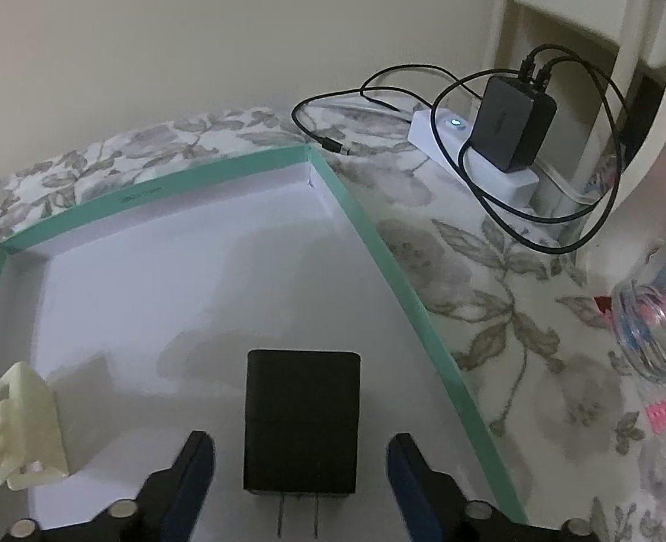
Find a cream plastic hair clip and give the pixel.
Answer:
[16,429]

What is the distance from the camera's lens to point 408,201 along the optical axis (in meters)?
0.25

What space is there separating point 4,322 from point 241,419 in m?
0.17

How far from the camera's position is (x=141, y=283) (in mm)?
184

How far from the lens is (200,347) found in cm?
15.9

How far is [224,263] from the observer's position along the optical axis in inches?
7.69

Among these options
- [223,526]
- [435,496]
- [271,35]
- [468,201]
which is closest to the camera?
[435,496]

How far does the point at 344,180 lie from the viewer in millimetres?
260

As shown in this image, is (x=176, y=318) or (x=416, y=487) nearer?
(x=416, y=487)

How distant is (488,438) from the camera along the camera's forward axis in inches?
4.43

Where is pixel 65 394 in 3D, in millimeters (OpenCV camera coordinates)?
(-131, 55, 135)

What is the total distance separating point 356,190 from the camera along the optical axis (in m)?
0.25

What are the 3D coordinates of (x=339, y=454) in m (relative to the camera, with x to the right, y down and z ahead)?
(0.003, 0.059, 0.107)

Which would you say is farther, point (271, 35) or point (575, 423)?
point (271, 35)

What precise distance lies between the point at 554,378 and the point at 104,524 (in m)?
0.20

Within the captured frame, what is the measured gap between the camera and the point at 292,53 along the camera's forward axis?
1.172ft

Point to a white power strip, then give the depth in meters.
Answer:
[490, 168], 0.248 meters

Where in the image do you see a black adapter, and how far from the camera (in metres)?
[516, 121], 0.214 metres

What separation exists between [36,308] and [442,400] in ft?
0.77

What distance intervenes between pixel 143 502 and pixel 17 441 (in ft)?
0.28
